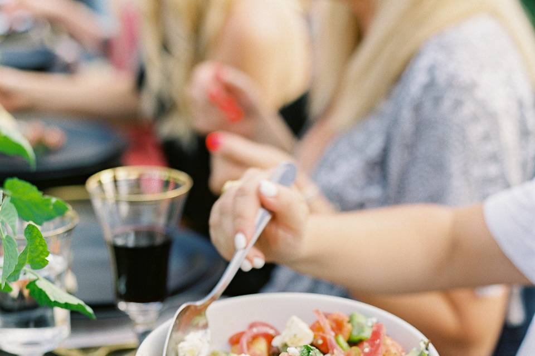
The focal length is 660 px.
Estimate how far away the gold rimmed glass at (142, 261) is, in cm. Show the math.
Opposite edges: (105, 169), (148, 331)
Real size ≈ 20.0 cm
Apparent size = √((148 − 105)² + (331 − 169)²) = 168 px
Distance = focal length × real size / apparent size = 660 × 20.0 / 168 = 78.6 cm
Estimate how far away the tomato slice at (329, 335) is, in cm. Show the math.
Opposite edges: (334, 312), (335, 355)
Real size ≈ 3.9 cm
Apparent size = √((335 − 334)² + (355 − 312)²) = 43 px
Distance = focal length × real size / apparent size = 660 × 3.9 / 43 = 59.9 cm
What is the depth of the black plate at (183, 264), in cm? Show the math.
Opposite edges: (71, 264), (225, 264)
Real size ≈ 24.9 cm
Apparent size = 225 − 71 = 154 px
Distance = focal length × real size / apparent size = 660 × 24.9 / 154 = 106.7 cm
